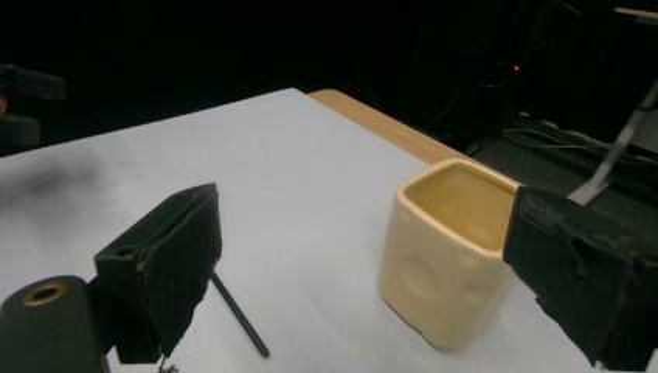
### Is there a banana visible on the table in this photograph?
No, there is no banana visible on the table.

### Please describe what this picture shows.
The picture shows a cream-coloured, square-shaped cup and a thin dark stick-like object on a white surface, with dark gripper fingers in the foreground and a dim room behind.

### How far into the scene is the spot at pixel (571, 302), counting from the camera?
71mm

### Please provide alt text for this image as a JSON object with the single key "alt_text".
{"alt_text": "Dark gripper fingers on either side of a white tabletop holding a pale yellow squarish container and a slim black rod."}

